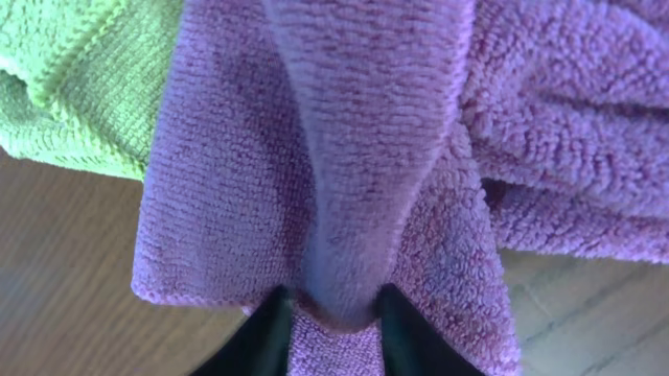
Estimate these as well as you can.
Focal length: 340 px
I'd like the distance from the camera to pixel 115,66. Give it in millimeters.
86 mm
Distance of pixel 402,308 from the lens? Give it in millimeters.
76 mm
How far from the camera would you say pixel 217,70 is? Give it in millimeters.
73 mm
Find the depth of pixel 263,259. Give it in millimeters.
83 mm
